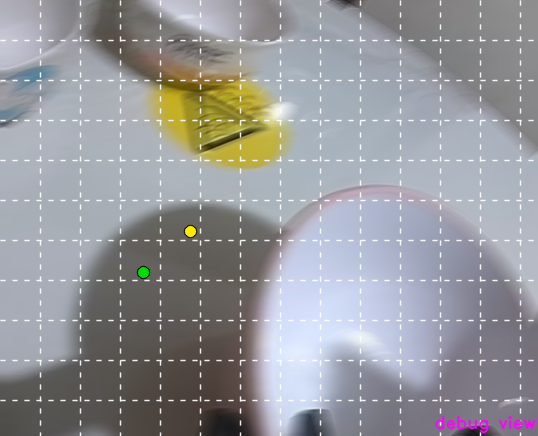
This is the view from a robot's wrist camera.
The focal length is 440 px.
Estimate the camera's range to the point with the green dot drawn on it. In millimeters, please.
207 millimeters.

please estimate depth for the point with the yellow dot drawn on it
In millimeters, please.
233 millimeters.

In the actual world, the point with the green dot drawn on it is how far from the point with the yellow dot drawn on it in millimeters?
38 millimeters.

